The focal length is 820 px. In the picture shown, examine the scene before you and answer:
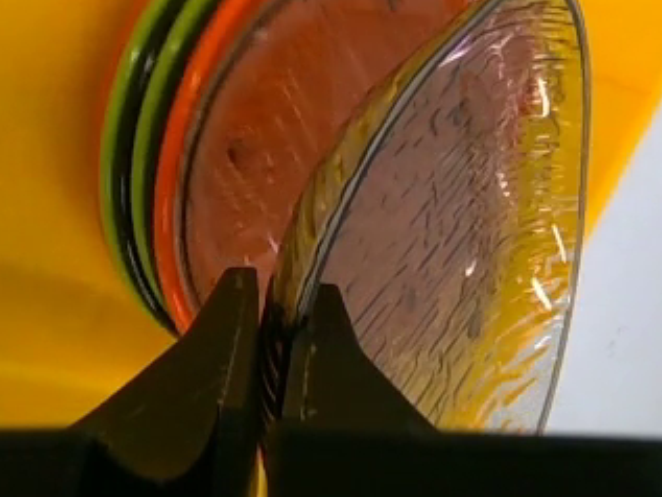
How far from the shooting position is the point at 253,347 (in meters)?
0.108

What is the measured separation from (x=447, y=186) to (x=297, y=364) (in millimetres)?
102

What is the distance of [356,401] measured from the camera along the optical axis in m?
0.089

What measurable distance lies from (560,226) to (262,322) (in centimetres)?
13.4

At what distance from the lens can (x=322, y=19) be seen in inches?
8.07

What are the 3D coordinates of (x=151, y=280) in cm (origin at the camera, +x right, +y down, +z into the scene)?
(-4.6, 0.8, 21.0)

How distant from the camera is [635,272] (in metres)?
0.556

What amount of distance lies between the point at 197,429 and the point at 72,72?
0.153 metres

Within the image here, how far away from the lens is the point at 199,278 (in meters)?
0.202

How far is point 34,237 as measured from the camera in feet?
0.726

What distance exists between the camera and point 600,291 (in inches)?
20.69

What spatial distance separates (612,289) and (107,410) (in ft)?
1.631

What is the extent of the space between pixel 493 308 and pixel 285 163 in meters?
0.068

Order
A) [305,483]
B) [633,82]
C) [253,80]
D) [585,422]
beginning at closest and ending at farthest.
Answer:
1. [305,483]
2. [253,80]
3. [633,82]
4. [585,422]

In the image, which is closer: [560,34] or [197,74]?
[197,74]

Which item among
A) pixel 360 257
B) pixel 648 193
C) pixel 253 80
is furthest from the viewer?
pixel 648 193

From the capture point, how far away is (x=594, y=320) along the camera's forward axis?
53.6cm

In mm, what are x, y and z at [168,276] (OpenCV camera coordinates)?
(-39, 7, 195)

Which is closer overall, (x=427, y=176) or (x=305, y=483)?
(x=305, y=483)

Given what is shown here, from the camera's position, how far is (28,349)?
23.4cm

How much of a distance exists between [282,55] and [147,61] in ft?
0.108

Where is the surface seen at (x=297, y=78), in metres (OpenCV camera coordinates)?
(-0.009, -0.043, 0.207)

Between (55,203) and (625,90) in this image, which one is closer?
(55,203)
